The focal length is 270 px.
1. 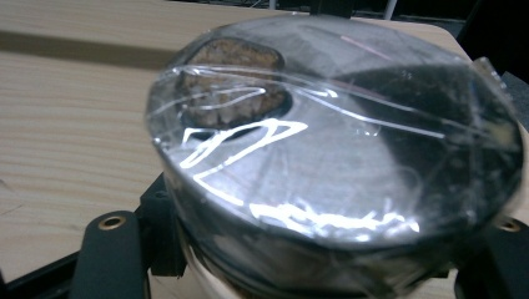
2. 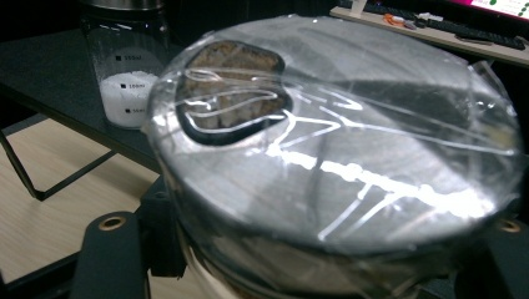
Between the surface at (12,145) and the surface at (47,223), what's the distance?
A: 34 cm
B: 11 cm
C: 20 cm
C

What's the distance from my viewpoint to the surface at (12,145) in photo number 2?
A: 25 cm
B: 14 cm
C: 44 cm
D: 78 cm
C

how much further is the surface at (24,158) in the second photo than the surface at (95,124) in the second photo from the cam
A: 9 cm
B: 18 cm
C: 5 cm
B

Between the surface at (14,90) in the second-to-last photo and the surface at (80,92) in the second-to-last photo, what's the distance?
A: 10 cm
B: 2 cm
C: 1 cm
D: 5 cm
D

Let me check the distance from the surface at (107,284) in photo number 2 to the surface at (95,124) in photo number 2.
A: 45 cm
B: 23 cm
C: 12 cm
B

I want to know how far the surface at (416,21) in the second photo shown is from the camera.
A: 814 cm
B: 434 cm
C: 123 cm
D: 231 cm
C

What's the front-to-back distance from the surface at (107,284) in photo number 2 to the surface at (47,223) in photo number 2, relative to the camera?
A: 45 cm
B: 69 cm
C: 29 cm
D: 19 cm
C

